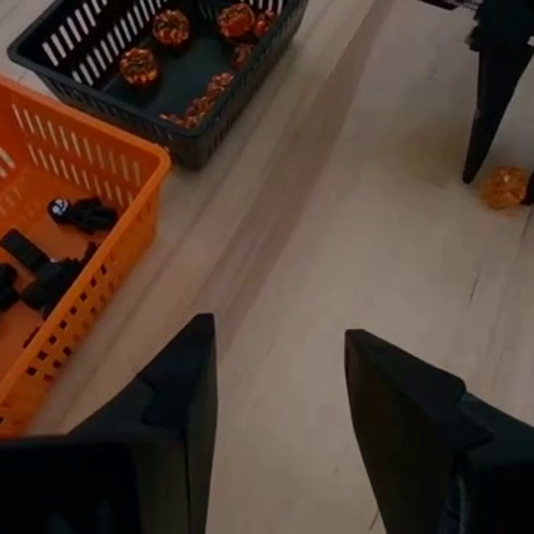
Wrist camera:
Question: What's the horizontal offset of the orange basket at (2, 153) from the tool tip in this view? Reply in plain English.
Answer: Lining my fingers up with the orange basket at (2, 153) takes a sideways move of 15.0 centimetres to the left.

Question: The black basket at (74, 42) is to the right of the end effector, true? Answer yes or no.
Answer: no

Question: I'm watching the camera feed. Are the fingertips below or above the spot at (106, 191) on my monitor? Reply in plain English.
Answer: The fingertips appear below the spot at (106, 191) in the photo.

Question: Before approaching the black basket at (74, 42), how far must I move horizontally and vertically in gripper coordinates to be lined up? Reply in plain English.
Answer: The sideways and vertical offset from the gripper's axis to the black basket at (74, 42) is 11.5 centimetres to the left and 8.5 centimetres up.

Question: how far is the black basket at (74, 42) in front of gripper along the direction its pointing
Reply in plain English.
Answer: The approach depth from the fingertips to the black basket at (74, 42) is about 19.7 centimetres.

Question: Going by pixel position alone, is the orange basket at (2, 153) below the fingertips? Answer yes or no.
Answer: No.

